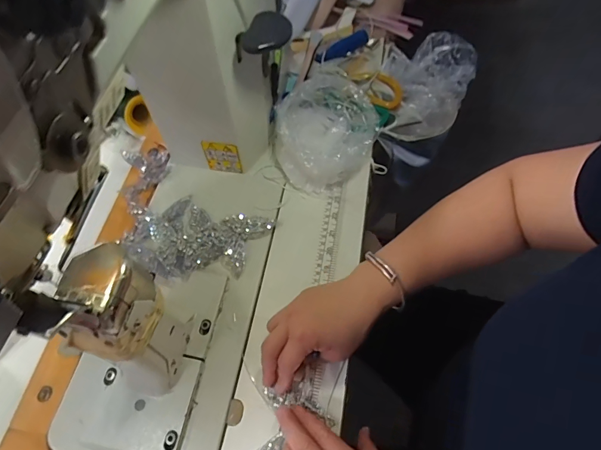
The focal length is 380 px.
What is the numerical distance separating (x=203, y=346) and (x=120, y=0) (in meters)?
0.336

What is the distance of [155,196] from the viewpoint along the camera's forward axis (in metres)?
0.547

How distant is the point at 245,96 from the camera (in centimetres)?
45.6

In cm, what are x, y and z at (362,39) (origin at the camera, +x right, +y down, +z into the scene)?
(10.1, -30.3, 62.6)

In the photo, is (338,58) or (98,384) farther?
(338,58)

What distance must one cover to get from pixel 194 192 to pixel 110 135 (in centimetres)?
21.3

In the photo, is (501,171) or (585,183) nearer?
(585,183)

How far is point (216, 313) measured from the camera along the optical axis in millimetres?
440

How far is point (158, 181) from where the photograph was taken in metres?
0.532

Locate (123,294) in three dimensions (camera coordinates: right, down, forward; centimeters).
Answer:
(-13.1, 5.2, 27.8)

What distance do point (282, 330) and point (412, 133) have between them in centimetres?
36.6

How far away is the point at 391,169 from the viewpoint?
24.91 inches

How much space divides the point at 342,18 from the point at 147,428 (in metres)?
0.724

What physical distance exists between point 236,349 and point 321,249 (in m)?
0.153

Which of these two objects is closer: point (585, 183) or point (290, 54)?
point (585, 183)

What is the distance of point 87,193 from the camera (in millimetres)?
224

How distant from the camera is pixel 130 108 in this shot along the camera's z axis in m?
0.593

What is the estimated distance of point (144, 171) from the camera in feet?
1.763

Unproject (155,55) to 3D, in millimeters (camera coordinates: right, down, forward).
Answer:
(-150, -177, 391)

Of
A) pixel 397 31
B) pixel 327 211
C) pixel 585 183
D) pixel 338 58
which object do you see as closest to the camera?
pixel 585 183

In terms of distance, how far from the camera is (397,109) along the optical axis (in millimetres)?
569

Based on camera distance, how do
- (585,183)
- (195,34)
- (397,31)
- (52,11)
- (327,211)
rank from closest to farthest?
(52,11)
(585,183)
(195,34)
(327,211)
(397,31)

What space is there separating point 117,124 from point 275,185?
31.5 centimetres
